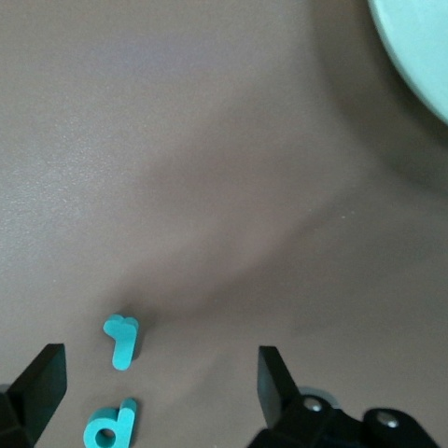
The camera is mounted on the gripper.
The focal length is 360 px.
**Question:** In the camera's picture, would you move the gripper up or down to point at the blue plate at (434, 37)?
**Answer:** up

**Question:** In which lateral direction, left or right, does the blue plate at (434, 37) sit relative to the gripper?
**Answer:** right

